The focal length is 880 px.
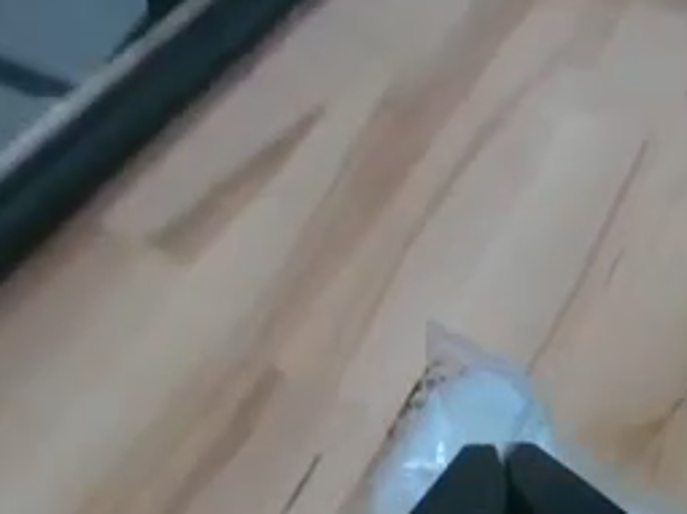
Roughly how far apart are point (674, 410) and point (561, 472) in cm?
20.2

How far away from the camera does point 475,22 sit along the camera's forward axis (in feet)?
1.387

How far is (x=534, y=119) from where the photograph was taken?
37.5 cm

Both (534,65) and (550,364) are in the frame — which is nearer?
(550,364)

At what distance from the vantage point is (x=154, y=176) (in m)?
0.344

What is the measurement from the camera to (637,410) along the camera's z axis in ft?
0.898

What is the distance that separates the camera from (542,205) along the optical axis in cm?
33.9

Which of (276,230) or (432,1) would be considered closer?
(276,230)

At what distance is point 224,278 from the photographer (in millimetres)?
310

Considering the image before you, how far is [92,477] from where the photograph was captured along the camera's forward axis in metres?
0.257

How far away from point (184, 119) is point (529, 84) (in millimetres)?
150

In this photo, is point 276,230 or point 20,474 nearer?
point 20,474

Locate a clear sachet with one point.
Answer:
(467, 421)

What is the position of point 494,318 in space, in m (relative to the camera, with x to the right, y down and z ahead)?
(0.053, 0.022, 0.299)

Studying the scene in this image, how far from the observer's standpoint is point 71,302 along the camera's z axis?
302mm

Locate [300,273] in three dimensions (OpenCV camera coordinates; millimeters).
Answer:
(-15, 6, 313)

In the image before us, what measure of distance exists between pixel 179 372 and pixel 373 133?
0.450ft

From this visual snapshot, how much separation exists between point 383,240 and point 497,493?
0.786 feet
